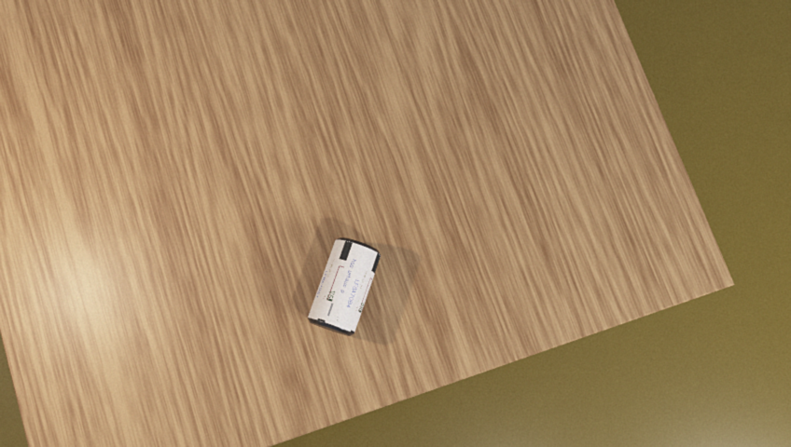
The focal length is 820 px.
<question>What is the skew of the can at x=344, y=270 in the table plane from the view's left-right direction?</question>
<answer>71 deg</answer>
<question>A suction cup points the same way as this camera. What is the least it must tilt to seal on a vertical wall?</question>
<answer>78 deg</answer>
